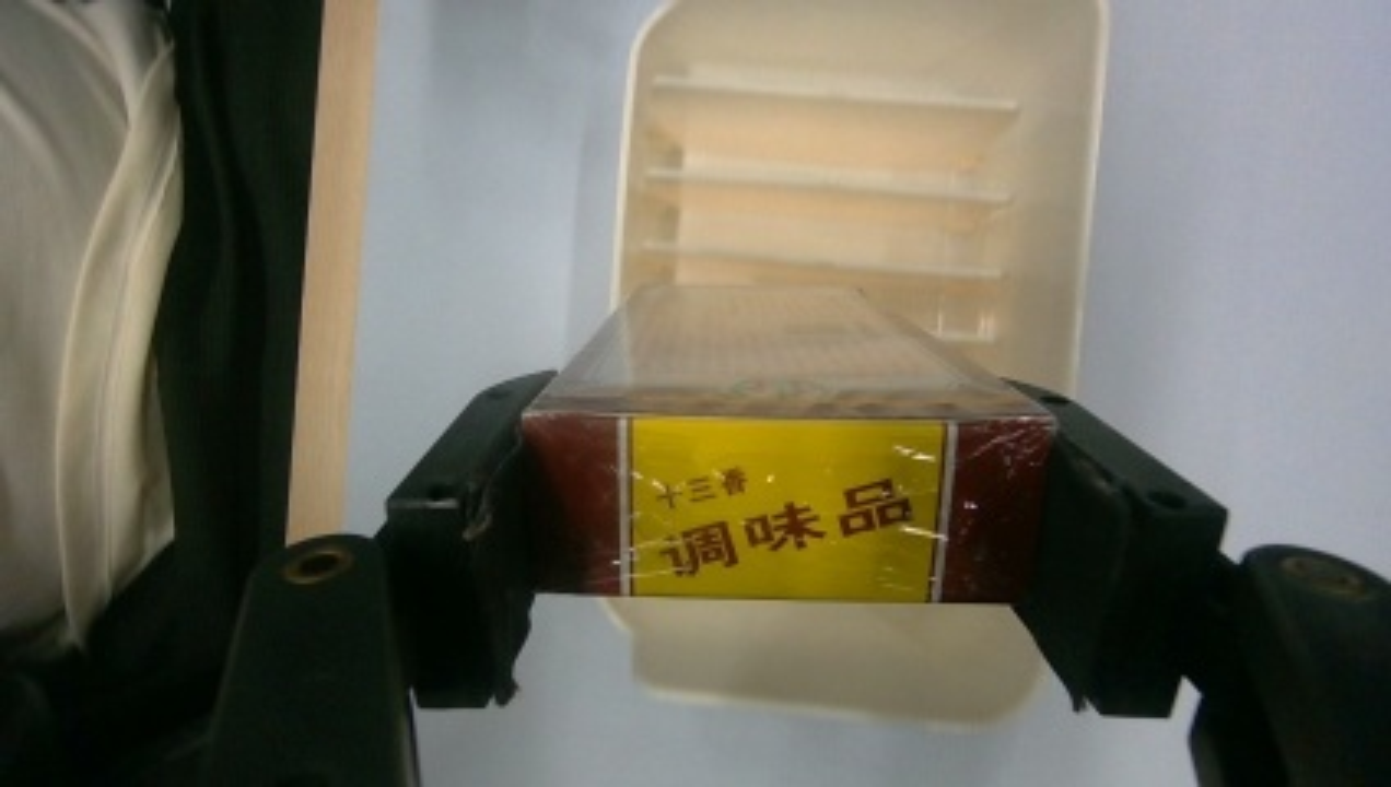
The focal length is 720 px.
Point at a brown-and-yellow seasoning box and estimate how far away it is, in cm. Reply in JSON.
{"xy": [785, 454], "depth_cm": 7.8}
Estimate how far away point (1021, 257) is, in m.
0.232
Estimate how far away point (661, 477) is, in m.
0.079
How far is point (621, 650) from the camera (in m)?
0.309
